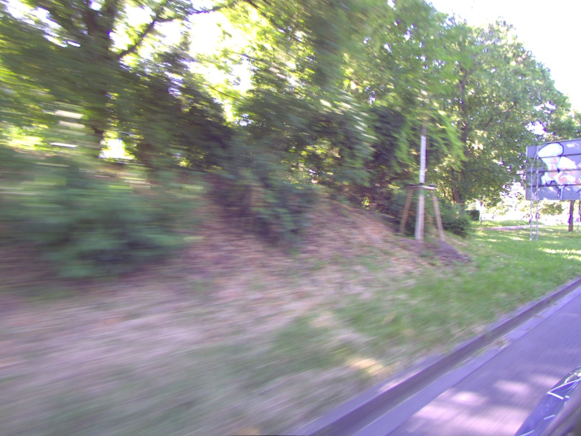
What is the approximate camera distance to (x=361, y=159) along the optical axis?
29.1 ft

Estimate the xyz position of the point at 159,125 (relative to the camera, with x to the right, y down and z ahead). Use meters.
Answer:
(-2.43, -1.64, 6.53)

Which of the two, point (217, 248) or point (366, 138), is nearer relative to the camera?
point (217, 248)

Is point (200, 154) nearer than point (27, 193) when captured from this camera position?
No

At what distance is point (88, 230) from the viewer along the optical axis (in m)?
2.96

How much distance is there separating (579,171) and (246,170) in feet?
66.2

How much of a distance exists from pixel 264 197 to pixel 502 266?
527 centimetres

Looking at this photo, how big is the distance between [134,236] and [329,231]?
12.2 feet

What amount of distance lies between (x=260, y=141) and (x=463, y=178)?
542 inches

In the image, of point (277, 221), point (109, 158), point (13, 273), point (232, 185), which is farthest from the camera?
point (109, 158)

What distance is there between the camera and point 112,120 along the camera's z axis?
6247 millimetres

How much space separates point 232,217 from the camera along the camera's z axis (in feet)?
18.6

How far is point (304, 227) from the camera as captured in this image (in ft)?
20.2

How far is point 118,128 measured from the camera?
580cm

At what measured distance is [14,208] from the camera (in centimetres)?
263

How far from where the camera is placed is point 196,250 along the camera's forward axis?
473 cm

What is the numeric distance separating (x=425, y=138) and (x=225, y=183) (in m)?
6.39

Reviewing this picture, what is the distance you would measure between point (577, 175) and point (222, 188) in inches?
801

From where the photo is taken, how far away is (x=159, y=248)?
3.65m

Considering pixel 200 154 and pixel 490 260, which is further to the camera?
pixel 490 260

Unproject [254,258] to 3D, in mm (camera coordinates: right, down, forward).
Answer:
(-503, 539, 4975)

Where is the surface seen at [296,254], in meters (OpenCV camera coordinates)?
(0.08, 0.52, 5.39)

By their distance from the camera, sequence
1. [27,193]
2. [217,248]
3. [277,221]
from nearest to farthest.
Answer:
1. [27,193]
2. [217,248]
3. [277,221]
